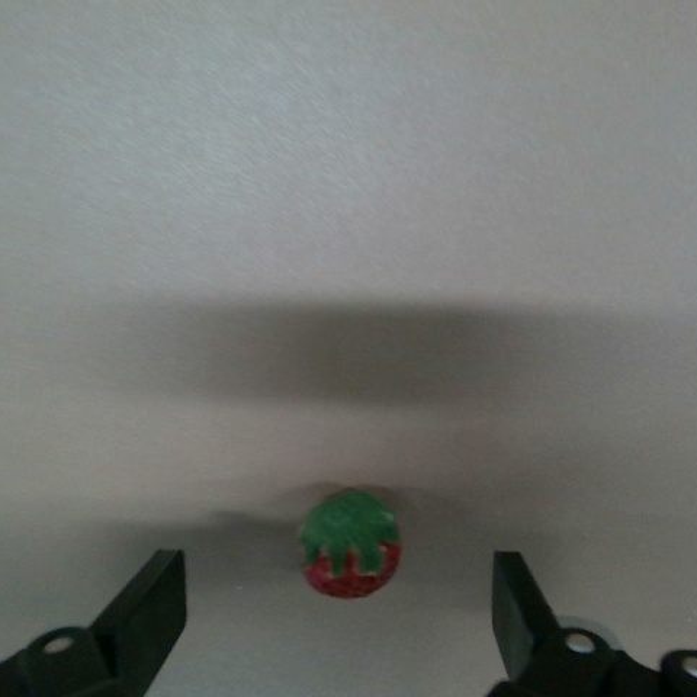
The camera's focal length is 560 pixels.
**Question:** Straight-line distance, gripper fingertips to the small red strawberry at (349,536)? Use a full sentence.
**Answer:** The straight-line distance between the gripper tips and the small red strawberry at (349,536) is 1 centimeter.

